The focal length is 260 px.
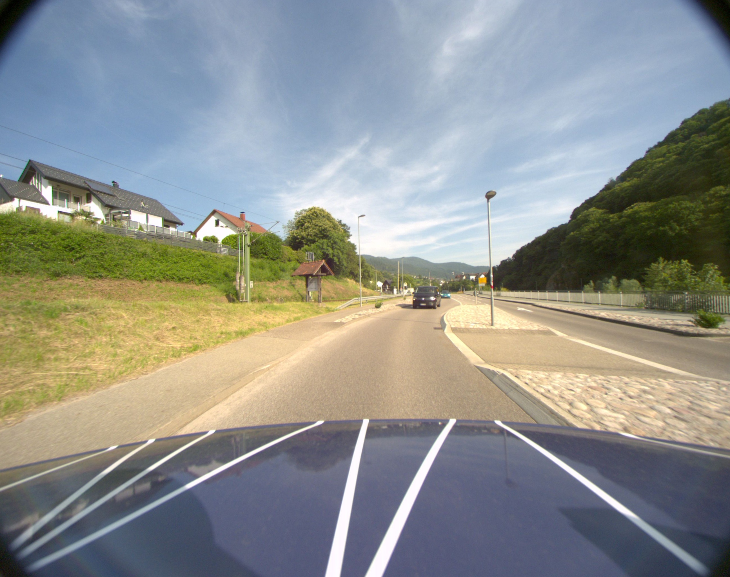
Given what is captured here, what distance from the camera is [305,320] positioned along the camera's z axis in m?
12.9

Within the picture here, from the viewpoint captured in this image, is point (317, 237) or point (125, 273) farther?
point (317, 237)

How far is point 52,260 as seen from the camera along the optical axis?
16242 mm

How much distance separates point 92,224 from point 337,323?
29.0 metres

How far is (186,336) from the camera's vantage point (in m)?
6.80

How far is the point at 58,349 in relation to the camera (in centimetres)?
452

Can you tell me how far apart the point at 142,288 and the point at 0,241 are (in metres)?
6.77

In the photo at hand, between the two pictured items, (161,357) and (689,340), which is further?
(689,340)

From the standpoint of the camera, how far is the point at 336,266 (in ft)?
189

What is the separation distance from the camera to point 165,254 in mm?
24518

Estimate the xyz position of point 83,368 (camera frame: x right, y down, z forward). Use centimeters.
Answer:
(-477, 130, 432)

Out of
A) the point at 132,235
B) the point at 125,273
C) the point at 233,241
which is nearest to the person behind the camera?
the point at 125,273

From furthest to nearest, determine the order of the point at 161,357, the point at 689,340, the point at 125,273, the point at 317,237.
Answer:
the point at 317,237 → the point at 125,273 → the point at 689,340 → the point at 161,357

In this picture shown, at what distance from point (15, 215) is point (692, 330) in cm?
3643

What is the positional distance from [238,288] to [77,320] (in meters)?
17.9

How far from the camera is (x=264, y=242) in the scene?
38971 millimetres

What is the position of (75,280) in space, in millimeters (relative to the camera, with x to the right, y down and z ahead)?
(-18779, -703, 16523)

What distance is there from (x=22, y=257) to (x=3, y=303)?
4.26m

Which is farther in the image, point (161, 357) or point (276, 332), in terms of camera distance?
point (276, 332)

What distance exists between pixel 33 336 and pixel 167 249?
24.7m

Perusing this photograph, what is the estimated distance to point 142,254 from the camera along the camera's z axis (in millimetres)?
22497

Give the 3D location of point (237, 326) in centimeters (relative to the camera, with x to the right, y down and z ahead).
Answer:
(-451, 121, 895)

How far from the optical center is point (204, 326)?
7741 mm
